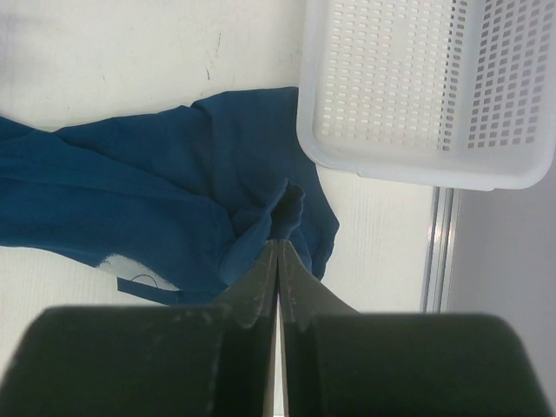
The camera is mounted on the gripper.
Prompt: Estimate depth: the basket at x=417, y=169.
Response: It's 32.8cm away.

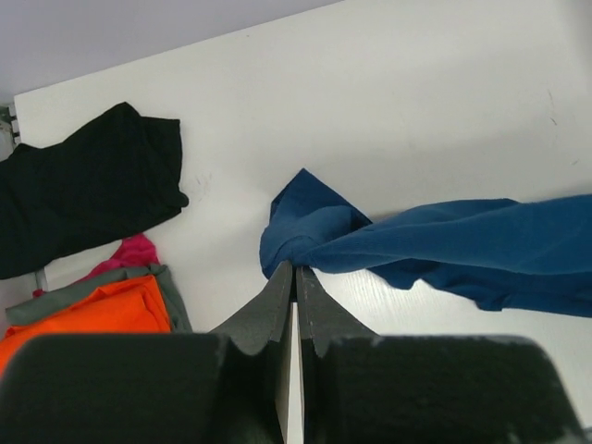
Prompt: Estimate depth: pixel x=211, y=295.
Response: It's 53.3cm away.

